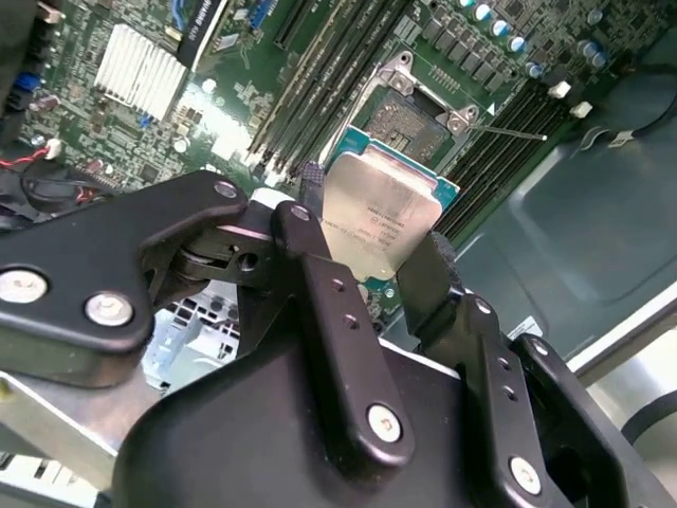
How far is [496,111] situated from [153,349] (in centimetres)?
28.9

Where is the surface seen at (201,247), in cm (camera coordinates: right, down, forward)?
(-3.2, -0.1, 10.0)

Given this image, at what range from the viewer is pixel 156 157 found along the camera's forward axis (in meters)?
0.291

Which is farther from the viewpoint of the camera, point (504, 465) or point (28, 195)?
point (28, 195)

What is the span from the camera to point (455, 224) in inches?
12.29

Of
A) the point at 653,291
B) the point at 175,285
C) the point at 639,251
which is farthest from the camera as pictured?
the point at 639,251

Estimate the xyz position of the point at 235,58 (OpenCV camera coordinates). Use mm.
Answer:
(-63, -119, 258)

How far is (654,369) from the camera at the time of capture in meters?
0.317

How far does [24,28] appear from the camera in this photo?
0.223m

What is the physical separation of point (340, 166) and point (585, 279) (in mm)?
151

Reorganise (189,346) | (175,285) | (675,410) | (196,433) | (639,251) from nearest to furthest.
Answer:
(196,433), (175,285), (639,251), (189,346), (675,410)

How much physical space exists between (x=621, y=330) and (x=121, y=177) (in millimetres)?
312

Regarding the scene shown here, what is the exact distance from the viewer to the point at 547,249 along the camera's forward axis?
24.7 cm

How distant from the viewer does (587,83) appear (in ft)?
0.864

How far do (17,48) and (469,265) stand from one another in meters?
0.307

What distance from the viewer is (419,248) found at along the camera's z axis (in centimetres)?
15.2

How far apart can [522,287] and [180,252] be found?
21.0cm

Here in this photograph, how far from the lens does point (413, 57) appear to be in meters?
0.257

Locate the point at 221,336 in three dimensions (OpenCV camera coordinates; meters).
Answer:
(-0.076, 0.056, 0.278)

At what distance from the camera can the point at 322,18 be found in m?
0.245

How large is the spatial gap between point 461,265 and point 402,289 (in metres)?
0.176

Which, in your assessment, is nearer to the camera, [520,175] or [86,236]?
[86,236]

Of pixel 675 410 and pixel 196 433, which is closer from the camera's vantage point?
pixel 196 433
